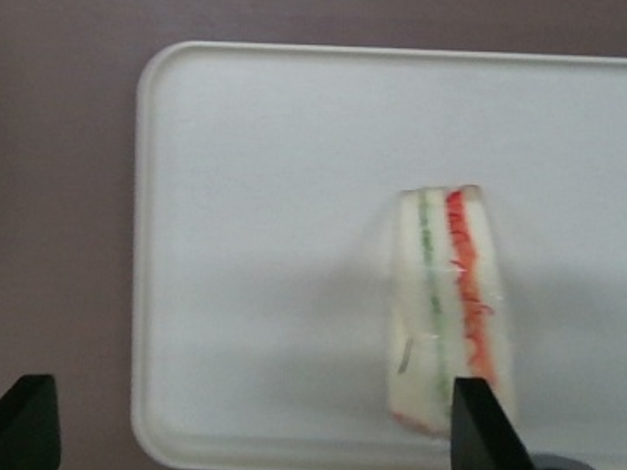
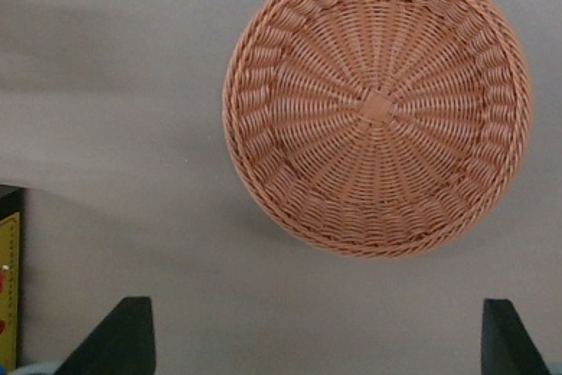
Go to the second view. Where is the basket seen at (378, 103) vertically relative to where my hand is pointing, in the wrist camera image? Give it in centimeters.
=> 0.9 up
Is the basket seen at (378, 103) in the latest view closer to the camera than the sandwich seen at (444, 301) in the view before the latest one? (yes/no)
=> no
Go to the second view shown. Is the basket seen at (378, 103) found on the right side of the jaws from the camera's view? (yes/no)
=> yes
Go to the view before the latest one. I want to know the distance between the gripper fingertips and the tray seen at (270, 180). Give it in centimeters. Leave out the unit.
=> 25.2
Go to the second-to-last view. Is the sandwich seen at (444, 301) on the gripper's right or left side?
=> right
